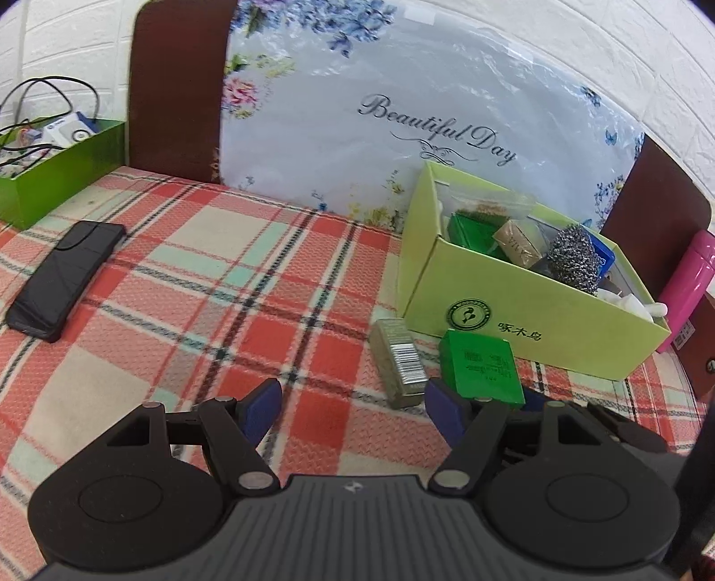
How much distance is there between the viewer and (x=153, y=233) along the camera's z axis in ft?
0.915

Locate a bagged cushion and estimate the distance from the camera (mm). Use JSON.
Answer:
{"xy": [402, 103], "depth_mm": 292}

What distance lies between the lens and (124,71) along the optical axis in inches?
11.54

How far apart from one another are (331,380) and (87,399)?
0.552 ft

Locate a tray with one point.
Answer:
(58,183)

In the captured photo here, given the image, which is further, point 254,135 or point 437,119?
point 254,135

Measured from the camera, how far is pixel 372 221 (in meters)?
0.388

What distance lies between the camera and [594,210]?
31.6 cm

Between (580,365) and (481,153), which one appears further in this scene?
(481,153)

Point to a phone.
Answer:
[62, 279]

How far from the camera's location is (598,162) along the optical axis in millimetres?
279

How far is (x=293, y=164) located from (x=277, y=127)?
49mm

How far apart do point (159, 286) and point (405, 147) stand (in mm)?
275

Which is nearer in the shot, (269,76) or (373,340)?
(373,340)

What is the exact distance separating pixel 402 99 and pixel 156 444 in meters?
0.342

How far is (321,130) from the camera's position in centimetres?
32.3

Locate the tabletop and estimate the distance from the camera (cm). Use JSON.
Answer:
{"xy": [187, 277], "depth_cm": 25.0}

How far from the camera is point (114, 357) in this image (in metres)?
0.183

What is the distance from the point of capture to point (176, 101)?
12.29 inches

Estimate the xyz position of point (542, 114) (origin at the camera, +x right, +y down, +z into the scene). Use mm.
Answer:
(200, -197, 265)

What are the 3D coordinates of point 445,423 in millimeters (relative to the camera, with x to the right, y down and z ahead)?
(35, 45, 115)
